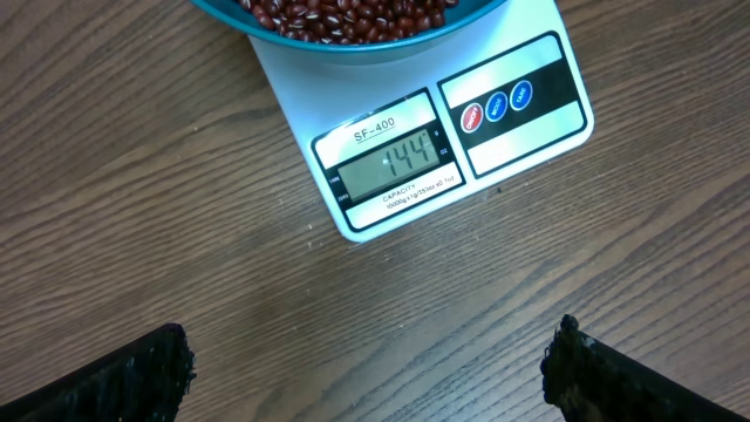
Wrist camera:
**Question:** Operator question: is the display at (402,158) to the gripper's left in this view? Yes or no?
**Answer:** No

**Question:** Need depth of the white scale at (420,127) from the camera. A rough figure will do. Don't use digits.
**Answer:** Twenty centimetres

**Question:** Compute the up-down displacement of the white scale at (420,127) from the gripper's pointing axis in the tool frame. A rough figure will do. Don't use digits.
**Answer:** Two centimetres up

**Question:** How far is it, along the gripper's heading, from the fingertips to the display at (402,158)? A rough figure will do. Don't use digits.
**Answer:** Thirteen centimetres

